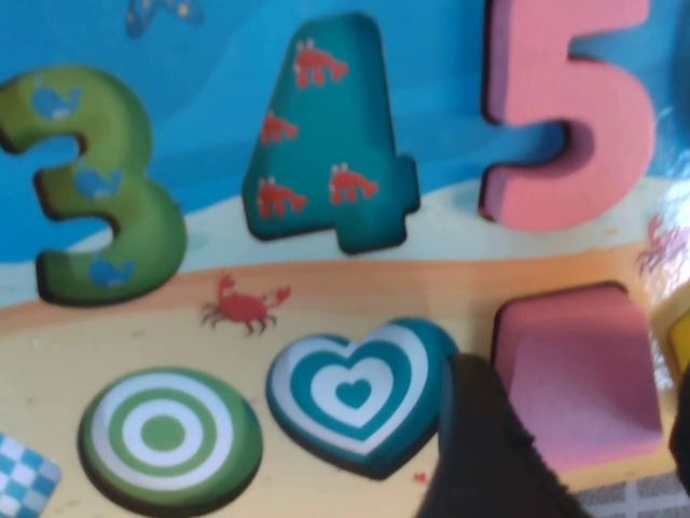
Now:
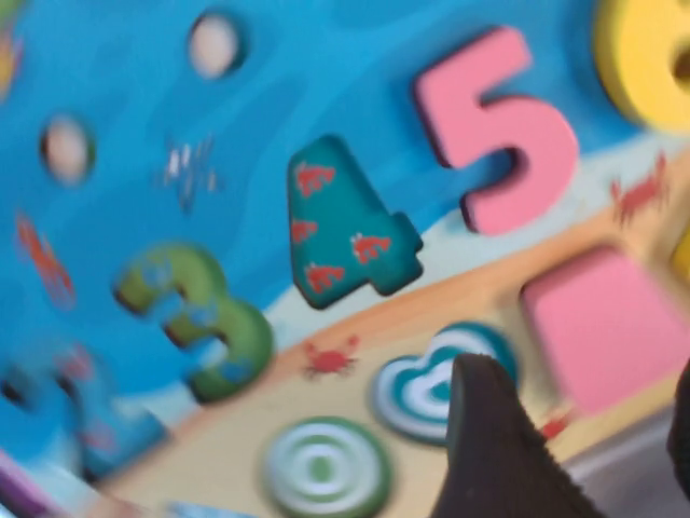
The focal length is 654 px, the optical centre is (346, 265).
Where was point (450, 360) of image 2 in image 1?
[382, 359]
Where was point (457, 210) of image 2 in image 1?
[476, 183]
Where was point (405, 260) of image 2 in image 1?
[388, 219]
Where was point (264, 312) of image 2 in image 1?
[186, 215]
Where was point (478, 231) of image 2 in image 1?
[490, 217]
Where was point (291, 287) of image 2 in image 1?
[235, 197]
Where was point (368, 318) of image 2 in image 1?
[312, 273]
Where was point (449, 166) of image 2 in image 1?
[495, 121]
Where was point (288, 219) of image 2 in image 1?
[264, 106]
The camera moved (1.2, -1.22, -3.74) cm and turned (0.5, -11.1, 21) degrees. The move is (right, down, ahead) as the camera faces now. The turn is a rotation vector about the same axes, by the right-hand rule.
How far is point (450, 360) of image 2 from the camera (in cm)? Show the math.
Match in image 1: (382, 359)
Lens distortion: small
Corrected for the turn = (382, 359) rotated by (-0.5, 11.1, -21) degrees = (543, 325)
Disparity in x = 543 - 450 = 93 px
Pixels from centre = 543 - 346 = 197 px
Depth = (focal length × move right - pixels from centre × move ahead) / disparity = (654 × 1.2 - 197 × (-3.74)) / 93 = (784.8 - (-736.78)) / 93 = 1521.58 / 93 = 16.4 cm
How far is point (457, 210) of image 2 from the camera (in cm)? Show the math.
Match in image 1: (476, 183)
Lens distortion: small
Corrected for the turn = (476, 183) rotated by (-0.5, 11.1, -21) degrees = (571, 117)
Disparity in x = 571 - 457 = 114 px
Pixels from centre = 571 - 346 = 225 px
Depth = (focal length × move right - pixels from centre × move ahead) / disparity = (654 × 1.2 - 225 × (-3.74)) / 114 = (784.8 - (-841.5)) / 114 = 1626.3 / 114 = 14.3 cm
